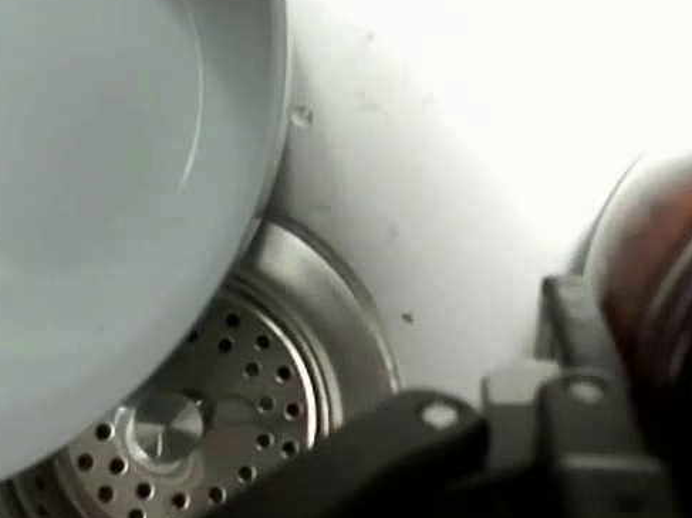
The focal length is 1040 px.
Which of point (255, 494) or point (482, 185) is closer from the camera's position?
point (255, 494)

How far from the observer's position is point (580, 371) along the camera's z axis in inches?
5.25

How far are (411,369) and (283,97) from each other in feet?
0.281

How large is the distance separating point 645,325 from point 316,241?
0.125 m

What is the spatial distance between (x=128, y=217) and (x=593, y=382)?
0.497 ft

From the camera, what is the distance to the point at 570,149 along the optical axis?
25.1 cm

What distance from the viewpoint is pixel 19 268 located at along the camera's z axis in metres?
0.257

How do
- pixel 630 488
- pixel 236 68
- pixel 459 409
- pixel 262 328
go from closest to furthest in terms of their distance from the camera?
pixel 630 488, pixel 459 409, pixel 236 68, pixel 262 328

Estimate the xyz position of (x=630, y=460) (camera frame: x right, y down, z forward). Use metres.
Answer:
(0.029, 0.021, 0.105)

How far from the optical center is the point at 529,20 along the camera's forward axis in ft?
0.827

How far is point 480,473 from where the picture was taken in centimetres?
12.1

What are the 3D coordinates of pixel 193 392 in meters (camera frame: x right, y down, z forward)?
(-0.037, 0.033, 0.261)

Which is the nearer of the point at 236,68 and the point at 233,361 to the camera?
the point at 236,68

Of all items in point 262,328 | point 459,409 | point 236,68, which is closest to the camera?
point 459,409

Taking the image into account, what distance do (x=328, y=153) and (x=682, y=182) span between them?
4.56 inches

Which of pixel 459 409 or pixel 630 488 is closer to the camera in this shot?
pixel 630 488

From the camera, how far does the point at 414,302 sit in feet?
0.834

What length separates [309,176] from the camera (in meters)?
0.257

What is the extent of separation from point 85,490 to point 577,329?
15.8 centimetres

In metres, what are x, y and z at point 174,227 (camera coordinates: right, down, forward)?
(-0.040, -0.007, 0.249)

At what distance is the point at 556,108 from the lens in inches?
9.88

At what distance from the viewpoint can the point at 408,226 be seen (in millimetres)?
254

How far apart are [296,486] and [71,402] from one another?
0.380 feet
